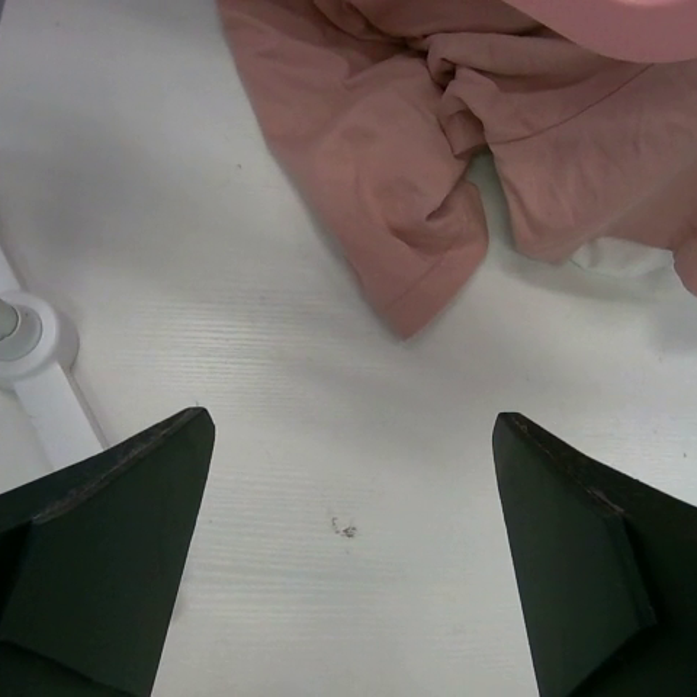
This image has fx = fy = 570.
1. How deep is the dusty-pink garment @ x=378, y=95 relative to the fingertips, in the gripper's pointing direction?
about 11.8 in
